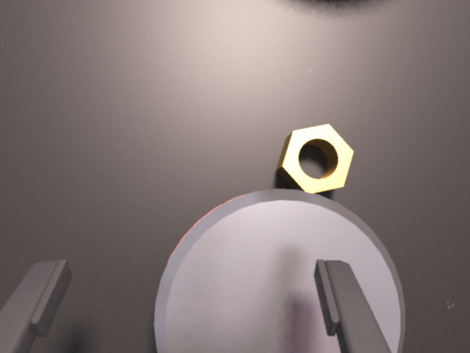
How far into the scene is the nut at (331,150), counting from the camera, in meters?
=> 0.156
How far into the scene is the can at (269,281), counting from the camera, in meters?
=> 0.122
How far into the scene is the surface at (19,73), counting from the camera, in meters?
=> 0.156
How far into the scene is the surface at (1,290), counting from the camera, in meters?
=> 0.147
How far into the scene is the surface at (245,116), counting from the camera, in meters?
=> 0.163
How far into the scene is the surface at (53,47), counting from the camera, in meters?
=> 0.158
